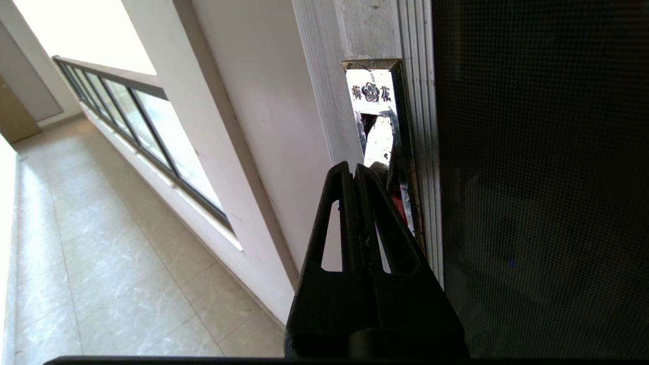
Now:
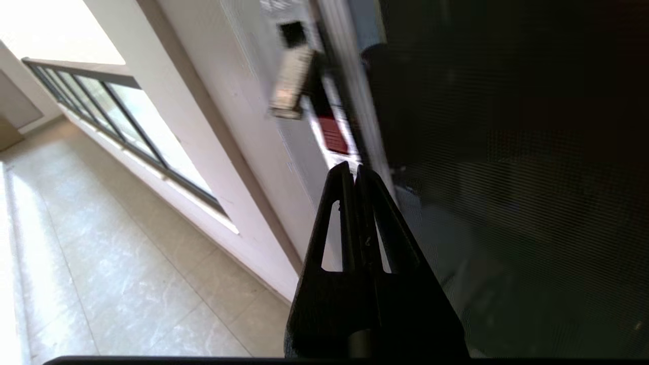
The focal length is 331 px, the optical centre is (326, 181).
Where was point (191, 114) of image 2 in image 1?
[215, 131]
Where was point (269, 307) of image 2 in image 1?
[263, 329]
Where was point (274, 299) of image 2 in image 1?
[268, 321]
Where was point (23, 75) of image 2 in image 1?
[50, 70]
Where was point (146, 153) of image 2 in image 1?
[160, 159]
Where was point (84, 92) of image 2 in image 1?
[107, 93]
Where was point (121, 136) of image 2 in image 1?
[137, 140]
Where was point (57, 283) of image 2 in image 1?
[52, 279]
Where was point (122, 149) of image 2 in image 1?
[136, 153]
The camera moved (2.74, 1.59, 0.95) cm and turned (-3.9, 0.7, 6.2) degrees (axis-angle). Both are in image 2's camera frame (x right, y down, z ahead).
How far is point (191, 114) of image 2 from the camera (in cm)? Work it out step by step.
Same point in image 1: (215, 131)
Lens distortion: small
With the camera's turn undone = (215, 131) rotated by (3.9, -0.7, -6.2) degrees = (203, 120)
Shift in x = 203 - 191 = 12 px
Pixels from centre = 203 - 326 = -123 px
Depth = (focal length × move right - pixels from centre × move ahead) / shift = (331 × 2.74 - (-123) × 0.95) / 12 = (906.94 - (-116.85)) / 12 = 1023.79 / 12 = 85.3 cm
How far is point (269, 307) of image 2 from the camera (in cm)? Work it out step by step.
Same point in image 1: (263, 329)
Lens distortion: small
With the camera's turn undone = (263, 329) rotated by (3.9, -0.7, -6.2) degrees = (275, 309)
Shift in x = 275 - 269 = 6 px, too small to triangulate
Depth by eye ≈ 168.5 cm
